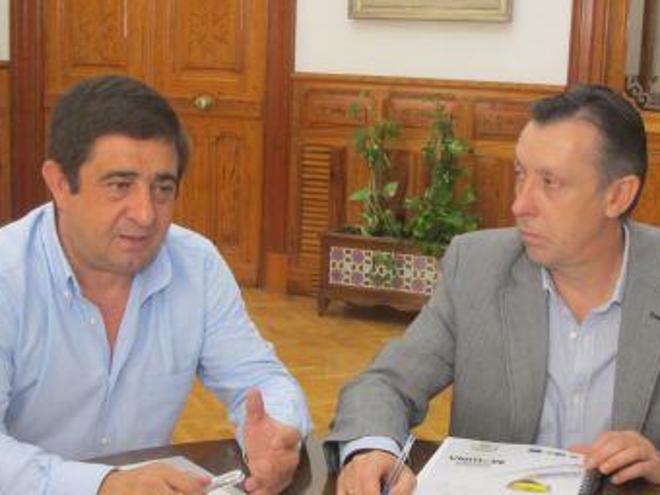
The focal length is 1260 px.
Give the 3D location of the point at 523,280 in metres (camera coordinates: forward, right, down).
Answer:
(2.37, 0.36, 0.06)

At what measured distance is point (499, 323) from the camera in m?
2.35

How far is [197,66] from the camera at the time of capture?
7083 mm

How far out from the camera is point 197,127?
7117 mm

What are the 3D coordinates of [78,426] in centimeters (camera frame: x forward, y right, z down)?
(225, -46, 32)

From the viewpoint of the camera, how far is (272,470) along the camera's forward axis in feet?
5.90

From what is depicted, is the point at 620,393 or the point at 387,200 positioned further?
the point at 387,200

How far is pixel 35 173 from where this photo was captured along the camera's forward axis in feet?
24.7

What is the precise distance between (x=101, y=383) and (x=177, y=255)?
0.29 m

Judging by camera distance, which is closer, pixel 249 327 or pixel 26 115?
pixel 249 327

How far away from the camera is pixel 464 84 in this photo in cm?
650

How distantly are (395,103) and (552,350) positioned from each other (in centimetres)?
440

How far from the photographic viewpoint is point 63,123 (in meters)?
2.22

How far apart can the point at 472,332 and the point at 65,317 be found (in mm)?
753

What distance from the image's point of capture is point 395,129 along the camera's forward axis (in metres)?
6.50

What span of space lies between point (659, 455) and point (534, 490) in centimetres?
26

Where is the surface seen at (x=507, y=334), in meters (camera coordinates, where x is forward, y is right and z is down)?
(2.33, 0.33, 0.16)

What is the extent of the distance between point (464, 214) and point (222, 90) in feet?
5.30

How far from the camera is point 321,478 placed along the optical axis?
1930mm

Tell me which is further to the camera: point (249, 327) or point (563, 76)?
point (563, 76)

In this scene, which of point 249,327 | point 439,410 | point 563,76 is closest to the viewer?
point 249,327

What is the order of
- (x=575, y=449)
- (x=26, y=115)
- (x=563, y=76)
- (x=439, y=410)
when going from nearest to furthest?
(x=575, y=449), (x=439, y=410), (x=563, y=76), (x=26, y=115)
